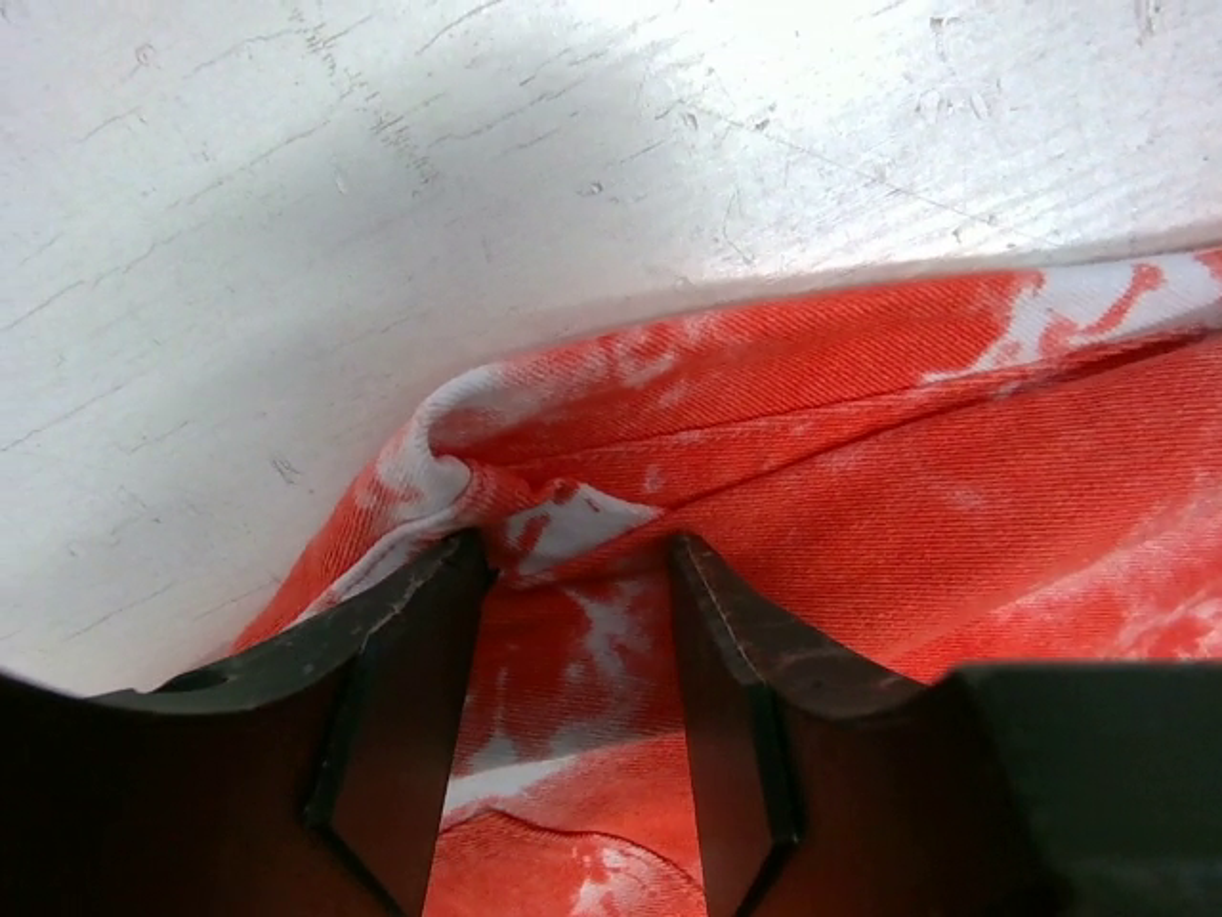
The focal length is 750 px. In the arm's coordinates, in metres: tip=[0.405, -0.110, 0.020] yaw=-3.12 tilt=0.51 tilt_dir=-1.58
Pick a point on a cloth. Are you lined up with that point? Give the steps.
Cloth: at (961, 469)
Going straight down, the gripper lands at: (569, 549)
Gap right in the image ≈ 0.072 m
Gap up in the image ≈ 0.018 m
Image right, in the arm's axes = (cos(yaw), sin(yaw)) = (cos(-3.12), sin(-3.12)) = (-1.000, -0.022)
Image up, in the arm's axes = (-sin(yaw), cos(yaw)) = (0.022, -1.000)
Move = gap right × image right + gap up × image up = 0.072 × (-1.000, -0.022) + 0.018 × (0.022, -1.000) = (-0.072, -0.020) m
Target = tip + move = (0.405, -0.110) + (-0.072, -0.020) = (0.333, -0.130) m
Distance to move = √((-0.072)² + (-0.020)²) = 0.075 m
Lined up (within 0.02 m)? 0.075 ≥ 0.02, so no
